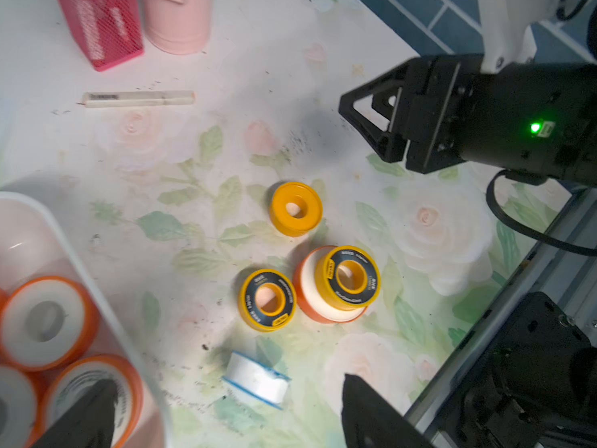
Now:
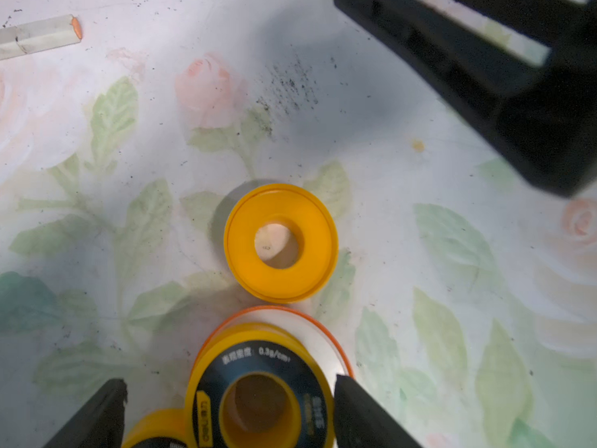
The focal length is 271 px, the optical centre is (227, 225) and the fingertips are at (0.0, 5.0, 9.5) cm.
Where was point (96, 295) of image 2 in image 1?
[204, 226]
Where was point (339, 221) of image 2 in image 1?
[322, 203]
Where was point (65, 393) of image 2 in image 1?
[188, 271]
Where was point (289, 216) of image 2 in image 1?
[301, 197]
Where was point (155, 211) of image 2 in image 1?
[233, 190]
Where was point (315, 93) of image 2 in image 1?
[310, 146]
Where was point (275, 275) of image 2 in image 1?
[297, 220]
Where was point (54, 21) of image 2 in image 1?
[183, 92]
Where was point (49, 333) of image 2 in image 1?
[179, 242]
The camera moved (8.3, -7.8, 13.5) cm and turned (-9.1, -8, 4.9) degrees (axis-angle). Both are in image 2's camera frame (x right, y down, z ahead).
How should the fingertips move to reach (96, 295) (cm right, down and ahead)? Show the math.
In image 1: (204, 226)
Lens distortion: small
Without the rotation = (204, 226) rotated by (9.1, 8, -4.9) degrees = (240, 183)
Parallax in x = 240 - 96 = 144 px
Pixels from centre = 240 - 227 = 13 px
Depth = (focal length * move right - pixels from centre * move ahead) / parallax = (271 * 8.3 - 13 * 13.5) / 144 = (2249.3 - 175.5) / 144 = 2073.8 / 144 = 14.4 cm
Right of the camera ~ -7.0 cm
Down from the camera ~ 3.4 cm
From the fingertips = (right, down, depth) - fingertips = (-7.0, 3.4, 14.4) - (0.0, 5.0, 9.5) = (-7.0, -1.6, 4.9) cm
Between the fingers? no
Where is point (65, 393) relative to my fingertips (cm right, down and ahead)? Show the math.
In image 1: (188, 271)
Lens distortion: small
Without the rotation = (188, 271) rotated by (9.1, 8, -4.9) degrees = (229, 229)
Parallax in x = 229 - 65 = 164 px
Pixels from centre = 229 - 227 = 2 px
Depth = (focal length * move right - pixels from centre * move ahead) / parallax = (271 * 8.3 - 2 * 13.5) / 164 = (2249.3 - 27) / 164 = 2222.3 / 164 = 13.6 cm
Right of the camera ~ -8.2 cm
Down from the camera ~ 7.9 cm
From the fingertips = (right, down, depth) - fingertips = (-8.2, 7.9, 13.6) - (0.0, 5.0, 9.5) = (-8.2, 2.9, 4.1) cm
Between the fingers? no
